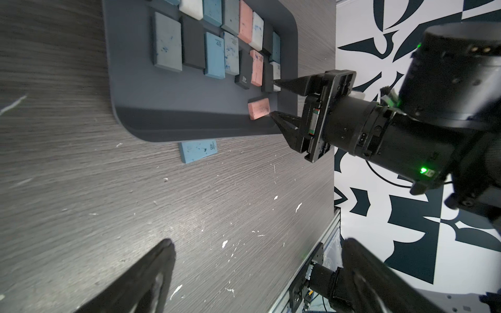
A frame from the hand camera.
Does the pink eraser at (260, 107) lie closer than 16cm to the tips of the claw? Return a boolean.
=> false
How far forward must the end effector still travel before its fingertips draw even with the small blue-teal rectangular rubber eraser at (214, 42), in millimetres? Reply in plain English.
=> The fingertips would draw even with the small blue-teal rectangular rubber eraser at (214, 42) after a forward move of 183mm.
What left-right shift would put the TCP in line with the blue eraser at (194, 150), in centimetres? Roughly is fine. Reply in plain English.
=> Seen from the wrist camera, the blue eraser at (194, 150) is offset from the fingertips by 7cm left.
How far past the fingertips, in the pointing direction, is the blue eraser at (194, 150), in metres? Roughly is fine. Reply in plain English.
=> In the pointing direction, the distance still to close between the jaws and the blue eraser at (194, 150) is 0.12m.
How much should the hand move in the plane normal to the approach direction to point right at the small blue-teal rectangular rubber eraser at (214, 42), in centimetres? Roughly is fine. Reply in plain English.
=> Aligning the claw with the small blue-teal rectangular rubber eraser at (214, 42) in the end effector's frame takes 5cm left and 10cm up.
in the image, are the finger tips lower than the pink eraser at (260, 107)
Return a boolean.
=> True.
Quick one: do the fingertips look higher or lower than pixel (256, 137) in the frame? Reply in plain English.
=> The fingertips are lower in the frame.
